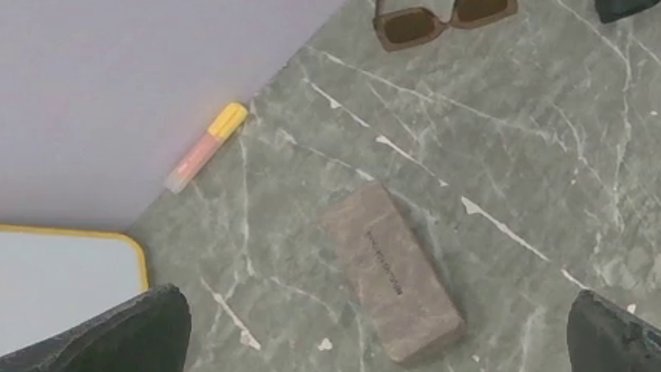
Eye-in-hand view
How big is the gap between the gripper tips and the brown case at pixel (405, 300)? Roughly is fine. 402 mm
